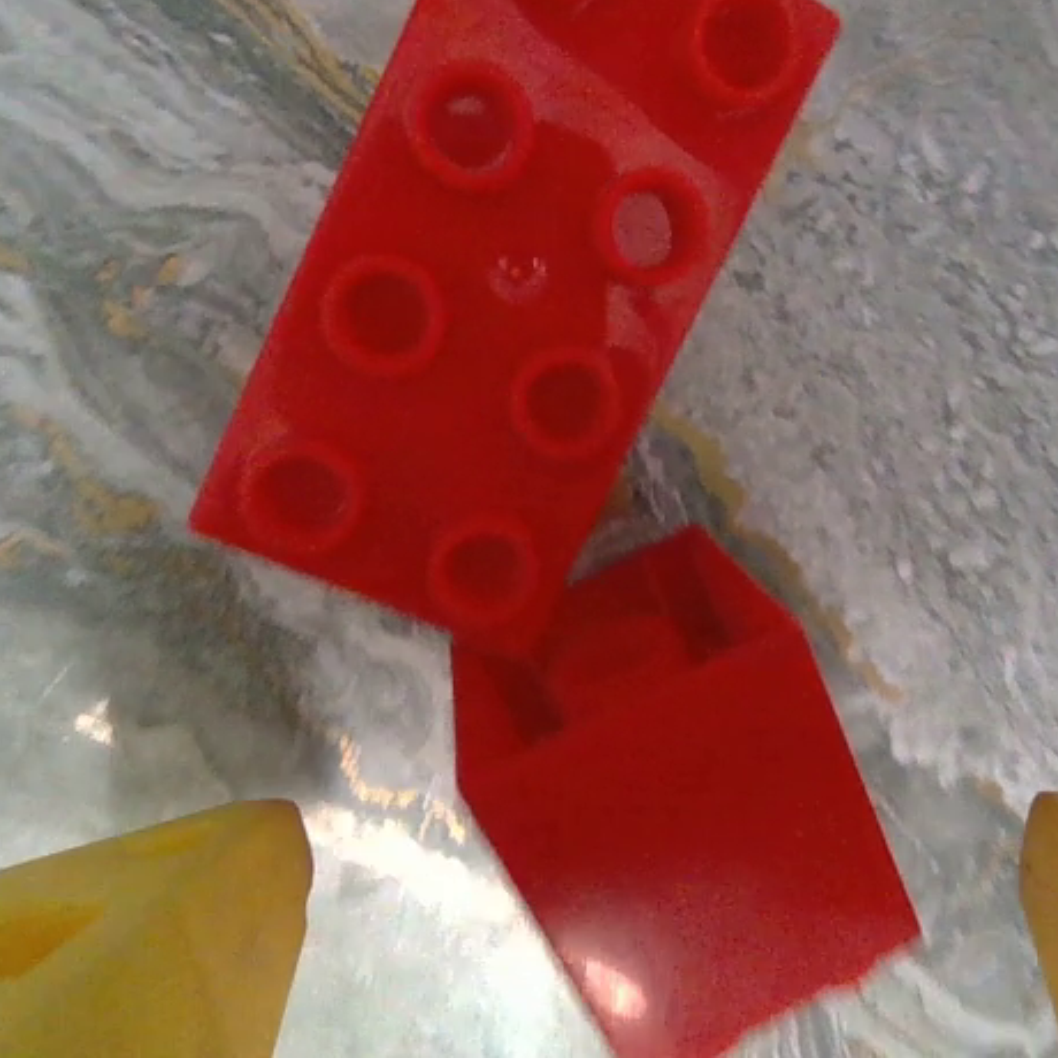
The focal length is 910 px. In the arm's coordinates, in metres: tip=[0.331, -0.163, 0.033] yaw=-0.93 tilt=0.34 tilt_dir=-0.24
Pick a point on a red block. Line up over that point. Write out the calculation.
Red block: pixel (661, 783)
Going straight down, the gripper lands at: (661, 847)
Offset right in the picture: about -0.004 m
Offset up in the picture: about 0.015 m
Picture right, in the arm's axes = (cos(yaw), sin(yaw)) = (cos(-0.93), sin(-0.93)) = (0.598, -0.802)
Picture up, in the arm's axes = (-sin(yaw), cos(yaw)) = (0.802, 0.598)
Move = offset right * picture right + offset up * picture up = -0.004 * (0.598, -0.802) + 0.015 * (0.802, 0.598) = (0.010, 0.012) m
New position = tip + move = (0.331, -0.163) + (0.010, 0.012) = (0.341, -0.151) m
Distance to move = sqrt(0.010^2 + 0.012^2) = 0.016 m
Lined up to begin with (within 0.02 m)? 0.016 < 0.02, so yes
